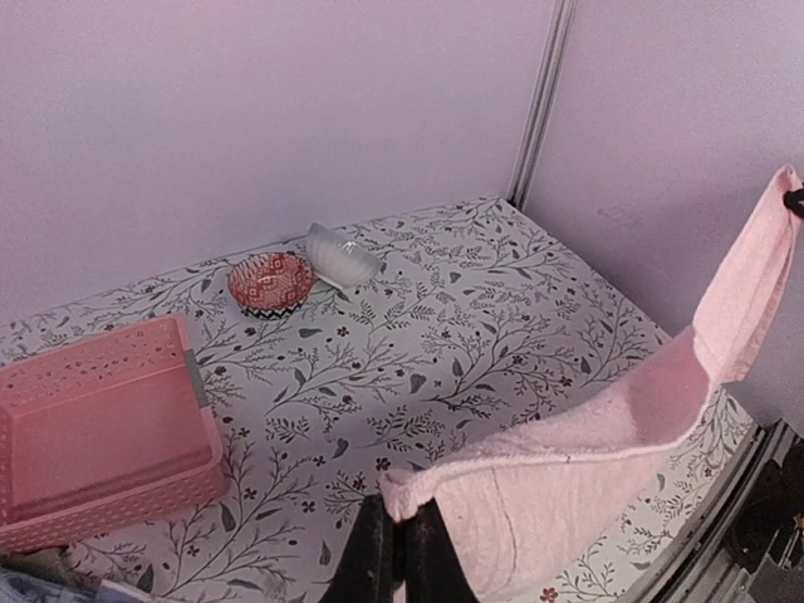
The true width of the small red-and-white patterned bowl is twelve centimetres.
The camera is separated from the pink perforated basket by forty centimetres.
